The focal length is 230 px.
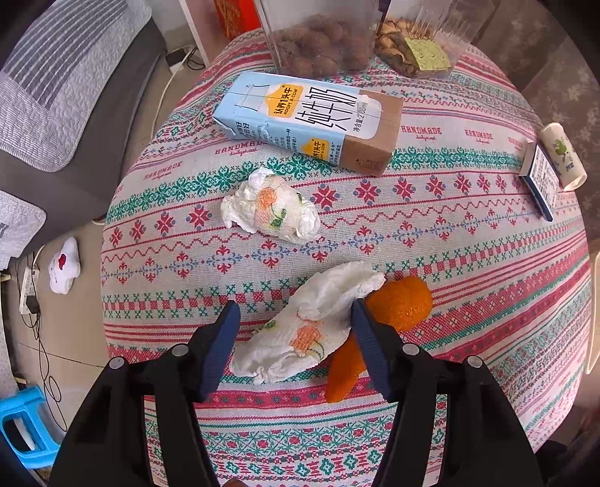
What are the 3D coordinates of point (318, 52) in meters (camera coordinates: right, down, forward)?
(0.019, -0.160, 0.138)

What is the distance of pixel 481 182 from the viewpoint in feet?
0.467

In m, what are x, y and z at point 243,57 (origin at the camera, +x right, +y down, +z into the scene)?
(-0.057, -0.211, 0.185)

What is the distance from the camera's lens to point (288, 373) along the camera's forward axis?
103mm

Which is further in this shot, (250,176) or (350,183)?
(350,183)

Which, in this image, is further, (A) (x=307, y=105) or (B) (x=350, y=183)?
(B) (x=350, y=183)

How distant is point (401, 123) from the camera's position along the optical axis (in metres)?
0.149

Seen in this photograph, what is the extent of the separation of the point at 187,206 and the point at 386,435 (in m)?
0.216

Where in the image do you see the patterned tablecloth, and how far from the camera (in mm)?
[468, 262], 134 mm

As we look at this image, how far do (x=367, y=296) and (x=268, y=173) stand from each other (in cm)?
8.9

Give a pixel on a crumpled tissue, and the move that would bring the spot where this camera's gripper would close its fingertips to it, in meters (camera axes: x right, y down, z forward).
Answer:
(300,333), offset (0.002, 0.007, -0.023)

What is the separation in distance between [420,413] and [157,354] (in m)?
0.157

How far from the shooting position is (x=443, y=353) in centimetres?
12.4

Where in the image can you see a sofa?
(56, 93)

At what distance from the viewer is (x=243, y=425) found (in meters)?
0.118

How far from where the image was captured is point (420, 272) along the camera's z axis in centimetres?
13.5

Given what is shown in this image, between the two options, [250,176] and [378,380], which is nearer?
[378,380]

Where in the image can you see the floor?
(63,270)

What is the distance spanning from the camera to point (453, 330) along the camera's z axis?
127 millimetres

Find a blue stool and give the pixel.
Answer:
(26, 427)

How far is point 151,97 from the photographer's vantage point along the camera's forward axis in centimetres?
50.5

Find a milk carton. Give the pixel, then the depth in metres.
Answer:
(311, 120), 0.120 metres

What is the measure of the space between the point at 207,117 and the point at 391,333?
22.2 centimetres
